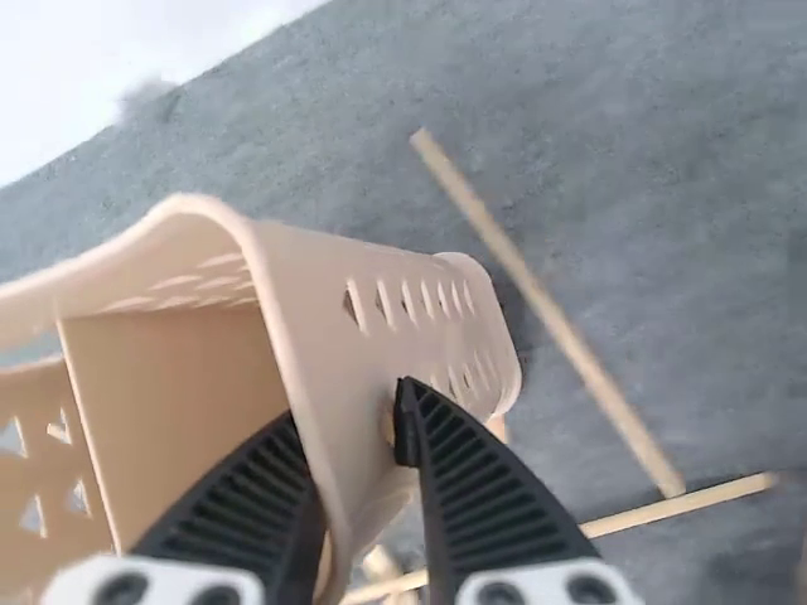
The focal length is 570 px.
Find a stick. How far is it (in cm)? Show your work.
Position in the image: (600, 385)
Edges: (417, 131), (679, 494)
Apparent span = √((679 − 417)² + (494 − 131)²) = 448 px
Actual span ≈ 19.5 cm
Distance = focal length × actual span / apparent span = 570 × 19.5 / 448 = 24.8 cm
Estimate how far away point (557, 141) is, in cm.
25.2
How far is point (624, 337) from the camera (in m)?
0.233
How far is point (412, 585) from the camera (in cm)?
25.1
